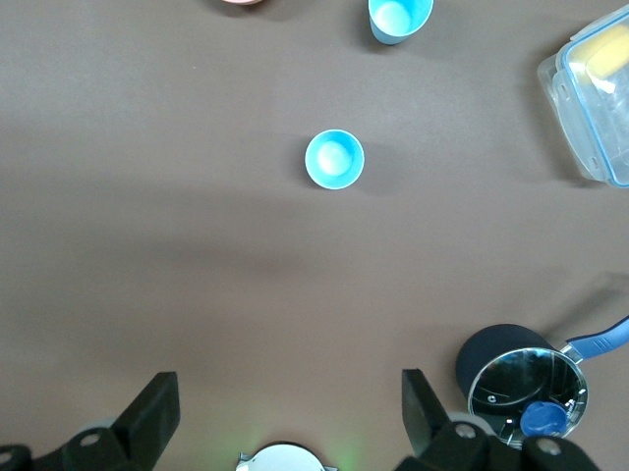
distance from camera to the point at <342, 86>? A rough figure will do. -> 56 centimeters
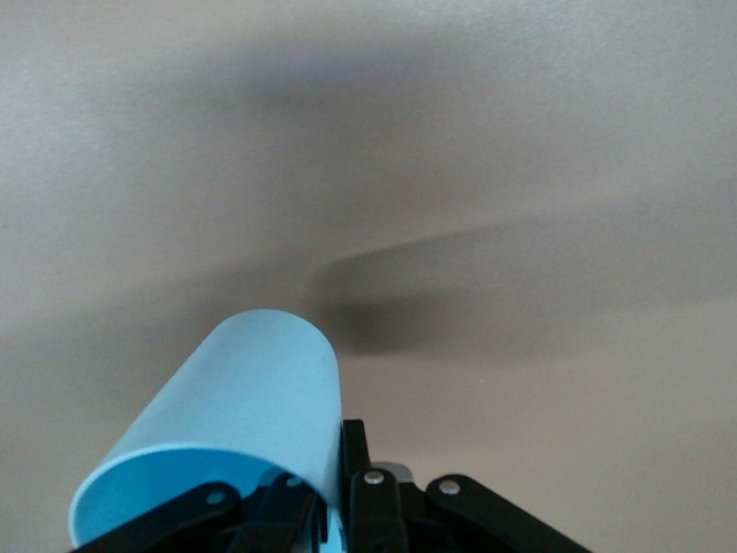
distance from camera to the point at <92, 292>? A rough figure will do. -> 24 centimeters
